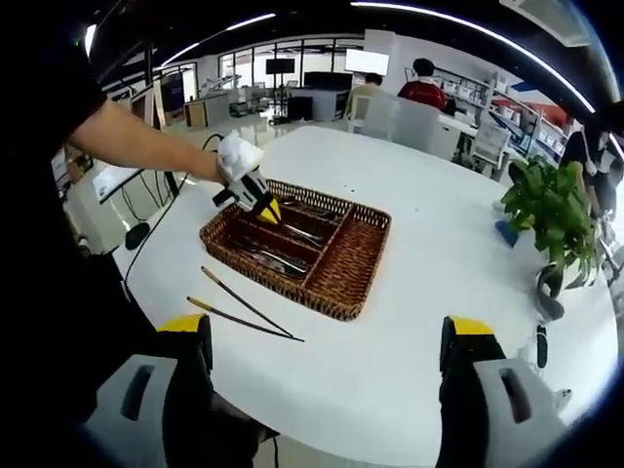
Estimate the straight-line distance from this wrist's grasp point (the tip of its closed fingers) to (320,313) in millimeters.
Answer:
218

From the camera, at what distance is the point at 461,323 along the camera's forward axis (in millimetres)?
82

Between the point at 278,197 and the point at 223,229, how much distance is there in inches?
6.80

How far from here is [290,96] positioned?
3.899 m

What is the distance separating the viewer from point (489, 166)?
1938mm

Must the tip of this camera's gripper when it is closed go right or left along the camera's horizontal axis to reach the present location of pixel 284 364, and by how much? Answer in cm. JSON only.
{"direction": "left", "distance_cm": 6.9}

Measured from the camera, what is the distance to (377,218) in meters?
0.475

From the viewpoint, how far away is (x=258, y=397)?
203 mm

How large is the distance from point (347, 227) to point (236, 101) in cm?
564.7

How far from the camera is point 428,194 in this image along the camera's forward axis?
691 mm

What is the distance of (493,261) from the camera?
0.432 meters

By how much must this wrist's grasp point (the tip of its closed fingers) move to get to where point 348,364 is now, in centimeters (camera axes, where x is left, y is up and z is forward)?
(-2.6, -15.0, 12.9)

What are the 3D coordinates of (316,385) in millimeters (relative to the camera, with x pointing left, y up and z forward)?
(10, -225, 228)

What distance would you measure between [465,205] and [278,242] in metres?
0.709

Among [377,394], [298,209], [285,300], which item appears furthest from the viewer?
[298,209]

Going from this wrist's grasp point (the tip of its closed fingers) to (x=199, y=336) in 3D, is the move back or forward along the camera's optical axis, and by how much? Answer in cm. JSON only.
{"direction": "back", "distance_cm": 5.4}

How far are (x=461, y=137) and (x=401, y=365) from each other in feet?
10.123

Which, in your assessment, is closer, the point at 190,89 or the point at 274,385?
the point at 274,385

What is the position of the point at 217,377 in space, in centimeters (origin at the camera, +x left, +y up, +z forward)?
(15.7, -22.4, 21.4)

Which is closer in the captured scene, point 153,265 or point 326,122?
point 153,265

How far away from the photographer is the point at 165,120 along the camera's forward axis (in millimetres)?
4078

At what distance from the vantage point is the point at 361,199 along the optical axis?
61.5cm

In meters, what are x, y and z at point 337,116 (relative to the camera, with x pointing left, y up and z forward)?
(-0.316, 2.461, 4.085)

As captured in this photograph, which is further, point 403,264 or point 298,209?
point 298,209

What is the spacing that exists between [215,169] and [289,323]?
1.001ft

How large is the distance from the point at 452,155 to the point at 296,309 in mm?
2914

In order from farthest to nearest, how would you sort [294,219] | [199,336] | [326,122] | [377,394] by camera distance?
[326,122] > [294,219] > [377,394] > [199,336]
